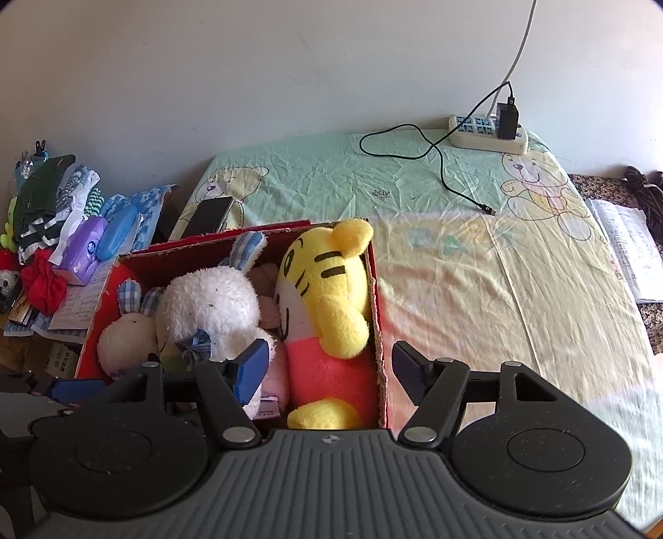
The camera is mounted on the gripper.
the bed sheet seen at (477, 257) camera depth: 38 centimeters.
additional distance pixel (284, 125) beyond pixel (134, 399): 55 centimeters.
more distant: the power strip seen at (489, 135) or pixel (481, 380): The power strip seen at (489, 135).
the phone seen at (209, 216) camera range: 50 centimeters.
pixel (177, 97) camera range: 55 centimeters.
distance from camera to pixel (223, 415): 6 centimeters.
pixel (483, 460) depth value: 5 centimeters.
